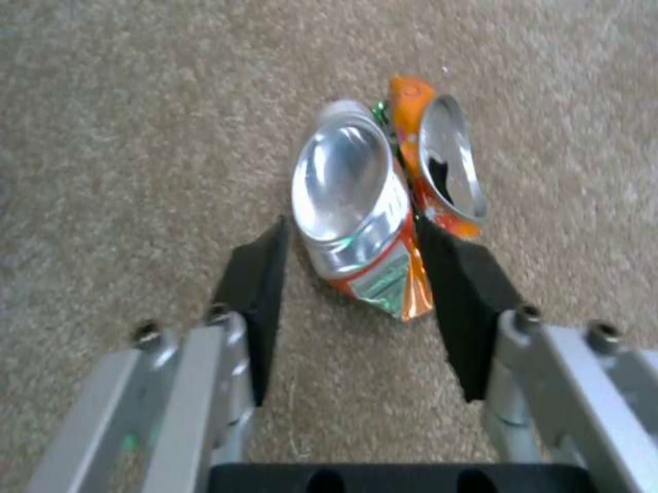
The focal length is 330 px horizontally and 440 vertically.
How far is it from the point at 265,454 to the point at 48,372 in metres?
0.105

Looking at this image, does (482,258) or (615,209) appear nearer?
(482,258)

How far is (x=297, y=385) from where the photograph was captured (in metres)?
0.159

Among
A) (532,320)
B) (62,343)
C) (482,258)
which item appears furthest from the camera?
(62,343)

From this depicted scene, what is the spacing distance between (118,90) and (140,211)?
6.3cm

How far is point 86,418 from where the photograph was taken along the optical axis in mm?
62

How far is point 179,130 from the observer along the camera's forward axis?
191mm

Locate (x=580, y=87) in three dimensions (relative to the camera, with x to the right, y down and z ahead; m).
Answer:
(0.164, -0.078, 0.215)

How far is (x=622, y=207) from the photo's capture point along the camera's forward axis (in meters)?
0.192

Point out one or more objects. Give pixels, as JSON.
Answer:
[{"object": "crushed can", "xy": [371, 206]}]

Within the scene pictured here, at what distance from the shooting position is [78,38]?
20.4 cm

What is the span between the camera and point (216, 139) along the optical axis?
19.1 cm

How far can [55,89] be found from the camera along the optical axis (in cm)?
19.3

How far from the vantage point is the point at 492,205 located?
0.615 ft

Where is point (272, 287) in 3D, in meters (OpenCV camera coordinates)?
(-0.018, 0.009, 0.103)

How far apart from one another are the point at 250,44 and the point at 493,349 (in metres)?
0.195

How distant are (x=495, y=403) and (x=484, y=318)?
0.018 m

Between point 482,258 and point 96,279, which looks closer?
point 482,258
